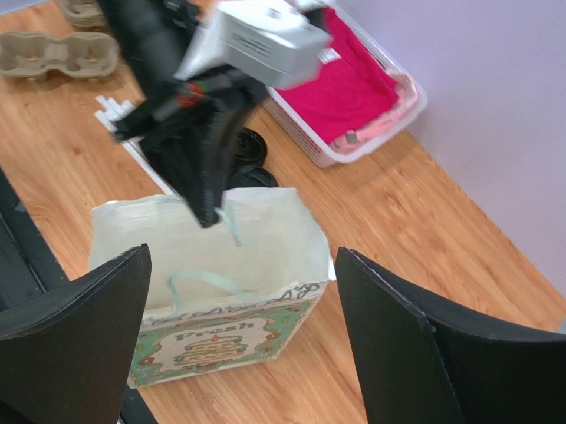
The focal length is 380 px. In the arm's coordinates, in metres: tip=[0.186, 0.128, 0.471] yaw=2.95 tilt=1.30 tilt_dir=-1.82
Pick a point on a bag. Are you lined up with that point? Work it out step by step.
Bag: at (214, 325)
Going straight down, the gripper lands at: (200, 322)
Offset right in the picture ≈ 0.015 m
Offset up in the picture ≈ 0.000 m
Picture right, in the arm's axes = (cos(yaw), sin(yaw)) = (cos(2.95), sin(2.95)) = (-0.982, 0.190)
Picture up, in the arm's axes = (-sin(yaw), cos(yaw)) = (-0.190, -0.982)
Move = offset right × picture right + offset up × picture up = 0.015 × (-0.982, 0.190) + 0.000 × (-0.190, -0.982) = (-0.015, 0.003) m
Goal = tip + move = (0.186, 0.128) + (-0.015, 0.003) = (0.171, 0.131) m
Length of the move = √((-0.015)² + 0.003²) = 0.015 m
Lined up (within 0.02 m)? 0.015 < 0.02, so yes
